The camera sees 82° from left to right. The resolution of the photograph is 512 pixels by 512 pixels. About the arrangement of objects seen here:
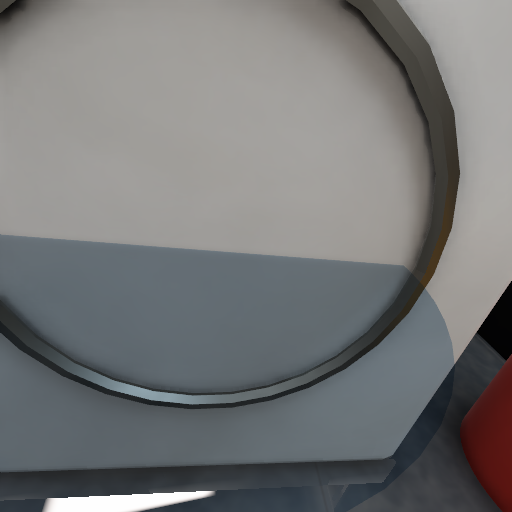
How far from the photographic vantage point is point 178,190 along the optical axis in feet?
0.808

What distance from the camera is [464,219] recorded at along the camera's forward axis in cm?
28.7

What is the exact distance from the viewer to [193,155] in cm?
23.3

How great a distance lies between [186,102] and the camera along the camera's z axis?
21.5cm

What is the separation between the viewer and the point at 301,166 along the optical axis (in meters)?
0.246

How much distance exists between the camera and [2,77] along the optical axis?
0.197 meters

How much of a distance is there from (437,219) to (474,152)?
0.206ft

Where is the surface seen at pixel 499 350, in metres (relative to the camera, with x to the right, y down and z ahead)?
(0.705, 0.273, 0.841)

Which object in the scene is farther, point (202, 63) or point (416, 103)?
point (416, 103)

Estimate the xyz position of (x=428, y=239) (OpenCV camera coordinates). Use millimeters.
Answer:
(169, -16, 285)

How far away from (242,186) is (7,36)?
0.591 feet

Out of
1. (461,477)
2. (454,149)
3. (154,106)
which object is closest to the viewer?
(154,106)

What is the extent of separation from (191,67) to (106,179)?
108 mm

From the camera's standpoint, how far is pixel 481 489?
51.9 cm

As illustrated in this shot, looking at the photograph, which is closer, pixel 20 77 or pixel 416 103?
pixel 20 77

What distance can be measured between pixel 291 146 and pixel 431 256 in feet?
0.583

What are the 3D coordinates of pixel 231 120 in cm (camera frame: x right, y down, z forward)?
(-1.9, -10.4, 22.3)

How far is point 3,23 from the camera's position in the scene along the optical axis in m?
0.184

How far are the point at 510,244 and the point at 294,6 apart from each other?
1.018 feet

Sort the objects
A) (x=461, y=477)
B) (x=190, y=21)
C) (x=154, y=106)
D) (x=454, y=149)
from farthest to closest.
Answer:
(x=461, y=477) → (x=454, y=149) → (x=154, y=106) → (x=190, y=21)

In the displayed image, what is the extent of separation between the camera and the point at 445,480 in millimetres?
524

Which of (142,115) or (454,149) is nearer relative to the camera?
(142,115)

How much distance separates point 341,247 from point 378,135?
10.5 centimetres
